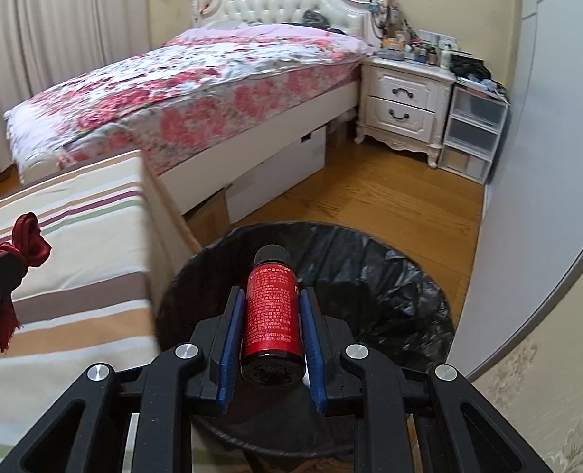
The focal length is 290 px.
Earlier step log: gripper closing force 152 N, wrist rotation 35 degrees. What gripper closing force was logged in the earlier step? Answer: The logged gripper closing force was 152 N.
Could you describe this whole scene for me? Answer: This is a bedroom with a wooden floor, where a dark gripper holds a red item with a black top over a round black container. A striped cloth covers a surface on the left, and a bed with a red and white floral cover is behind it. At the back there is a white nightstand with drawers, next to a clear plastic drawer unit.
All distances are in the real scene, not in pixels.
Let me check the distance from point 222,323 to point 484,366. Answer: About 550 millimeters.
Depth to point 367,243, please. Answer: About 336 millimeters.
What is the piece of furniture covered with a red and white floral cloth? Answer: A bed
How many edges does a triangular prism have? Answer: A triangular prism has nine edges.
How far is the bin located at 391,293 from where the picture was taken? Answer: About 291 millimeters.
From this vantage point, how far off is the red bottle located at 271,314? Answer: About 105 millimeters.
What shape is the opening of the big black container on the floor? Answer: Its opening is round.
